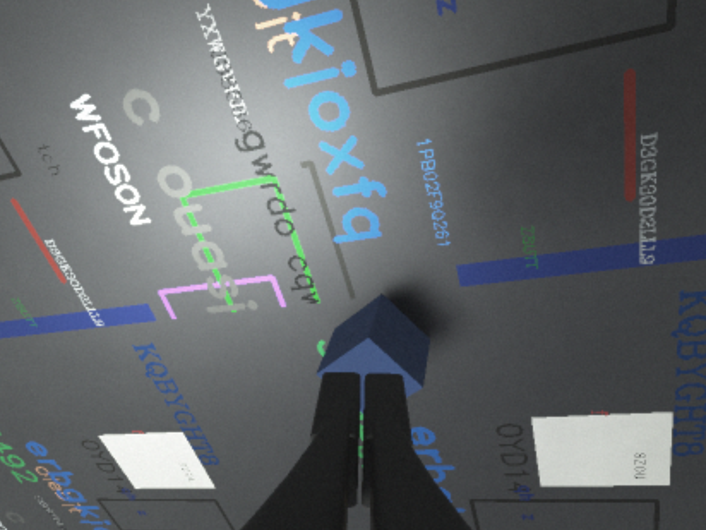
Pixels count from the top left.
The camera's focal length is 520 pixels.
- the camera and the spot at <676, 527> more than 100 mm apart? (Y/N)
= Y
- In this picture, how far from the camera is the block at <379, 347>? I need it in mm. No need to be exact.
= 209
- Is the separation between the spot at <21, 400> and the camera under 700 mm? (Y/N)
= Y
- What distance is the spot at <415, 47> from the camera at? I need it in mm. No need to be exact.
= 182
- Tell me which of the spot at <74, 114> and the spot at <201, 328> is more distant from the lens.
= spot at <201, 328>
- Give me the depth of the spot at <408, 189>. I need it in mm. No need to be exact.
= 208
